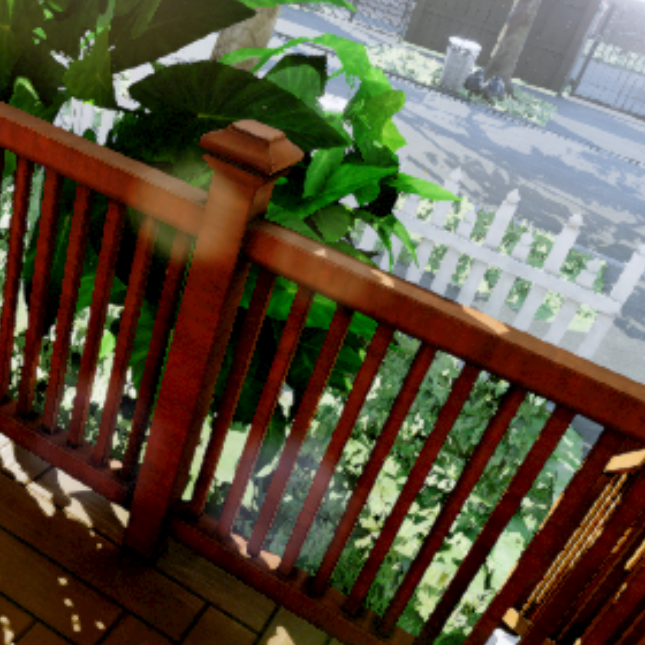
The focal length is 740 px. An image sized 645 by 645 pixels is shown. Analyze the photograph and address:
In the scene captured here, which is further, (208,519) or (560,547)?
(560,547)

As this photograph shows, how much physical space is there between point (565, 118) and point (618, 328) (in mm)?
10913

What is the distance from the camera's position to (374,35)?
63.9 feet

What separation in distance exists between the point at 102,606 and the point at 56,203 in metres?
0.92

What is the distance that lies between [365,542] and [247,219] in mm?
2252

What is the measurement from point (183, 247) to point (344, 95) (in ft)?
38.2

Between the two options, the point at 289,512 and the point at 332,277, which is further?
the point at 289,512

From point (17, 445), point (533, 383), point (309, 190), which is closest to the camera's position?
point (533, 383)

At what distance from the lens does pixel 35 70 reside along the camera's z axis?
181 cm

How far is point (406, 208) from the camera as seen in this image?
192 inches

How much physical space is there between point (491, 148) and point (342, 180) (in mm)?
10073

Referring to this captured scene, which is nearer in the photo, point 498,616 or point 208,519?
point 498,616

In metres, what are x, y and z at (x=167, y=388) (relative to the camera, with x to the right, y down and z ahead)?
(-0.34, 0.14, 1.55)

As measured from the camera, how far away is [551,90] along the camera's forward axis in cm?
1870

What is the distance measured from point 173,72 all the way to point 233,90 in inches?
7.4

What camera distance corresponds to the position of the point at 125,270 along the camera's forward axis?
1698mm

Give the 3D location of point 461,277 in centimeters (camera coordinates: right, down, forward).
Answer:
(116, -39, 661)

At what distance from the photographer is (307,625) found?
1795mm

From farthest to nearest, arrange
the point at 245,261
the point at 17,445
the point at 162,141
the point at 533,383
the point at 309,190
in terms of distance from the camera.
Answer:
the point at 309,190, the point at 17,445, the point at 162,141, the point at 245,261, the point at 533,383

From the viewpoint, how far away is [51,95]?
1.79m

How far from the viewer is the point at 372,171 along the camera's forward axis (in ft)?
8.74

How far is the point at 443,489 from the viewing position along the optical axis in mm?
3805

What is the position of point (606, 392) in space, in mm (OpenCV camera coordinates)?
(442, 113, 1242)
